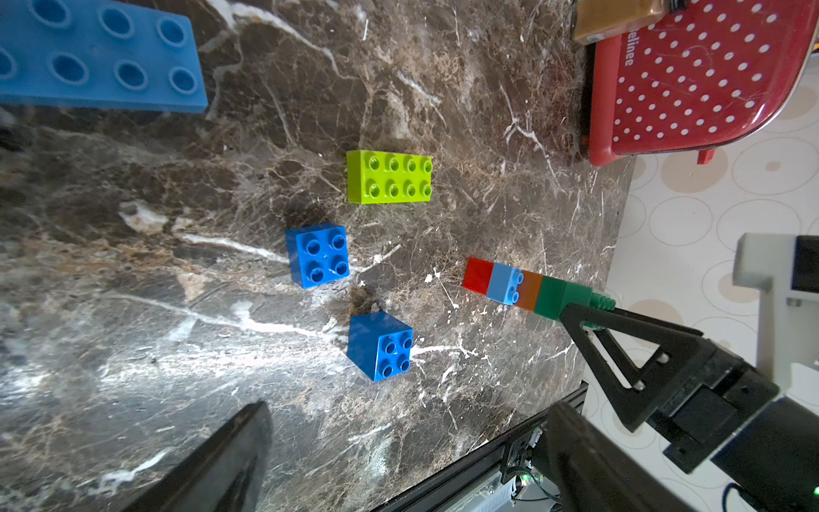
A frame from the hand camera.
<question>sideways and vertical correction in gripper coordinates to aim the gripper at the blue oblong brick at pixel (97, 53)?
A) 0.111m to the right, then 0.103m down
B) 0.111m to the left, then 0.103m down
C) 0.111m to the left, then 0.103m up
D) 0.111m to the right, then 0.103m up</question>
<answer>C</answer>
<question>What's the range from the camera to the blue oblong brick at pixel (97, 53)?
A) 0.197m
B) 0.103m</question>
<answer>B</answer>
